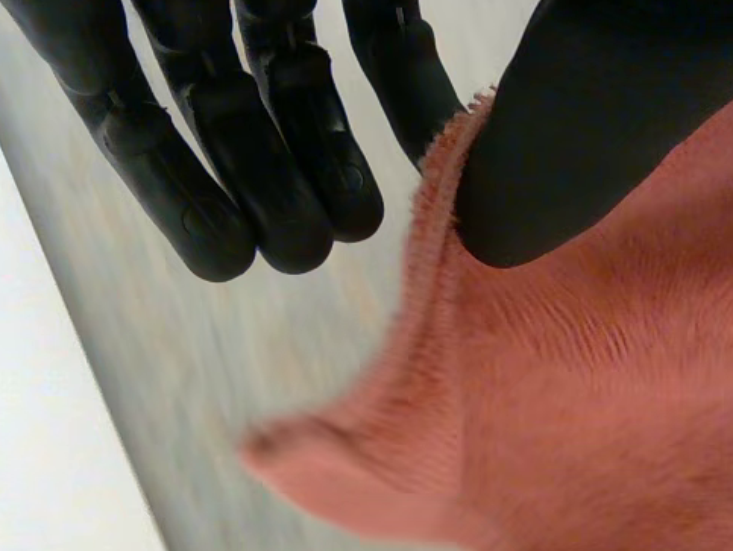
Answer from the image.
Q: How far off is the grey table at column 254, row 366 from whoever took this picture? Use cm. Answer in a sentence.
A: The camera is separated from the grey table at column 254, row 366 by 53.9 centimetres.
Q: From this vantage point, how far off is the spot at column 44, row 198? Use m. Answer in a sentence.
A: The camera is separated from the spot at column 44, row 198 by 0.600 metres.
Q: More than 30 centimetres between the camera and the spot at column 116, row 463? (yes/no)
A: yes
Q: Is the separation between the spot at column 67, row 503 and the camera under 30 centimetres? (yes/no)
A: no
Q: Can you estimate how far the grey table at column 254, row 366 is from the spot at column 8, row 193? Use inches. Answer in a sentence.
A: The straight-line distance between the spot at column 8, row 193 and the grey table at column 254, row 366 is 12.4 inches.
